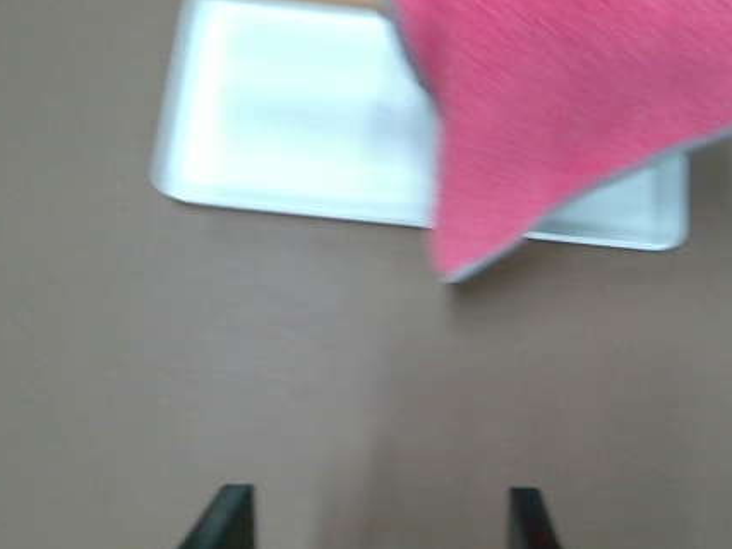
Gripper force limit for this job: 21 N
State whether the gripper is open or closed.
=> open
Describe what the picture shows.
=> A pink cloth with a grey edge hangs over a shiny white rectangular tray on a brownish-grey surface, with two dark gripper tips at the bottom of the view.
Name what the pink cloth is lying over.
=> a white tray
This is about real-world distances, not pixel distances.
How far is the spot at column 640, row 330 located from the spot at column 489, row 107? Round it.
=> approx. 14 centimetres
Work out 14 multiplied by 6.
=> 84
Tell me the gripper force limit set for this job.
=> The gripper force limit is 21 N.
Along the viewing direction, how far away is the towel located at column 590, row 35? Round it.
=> approx. 18 centimetres
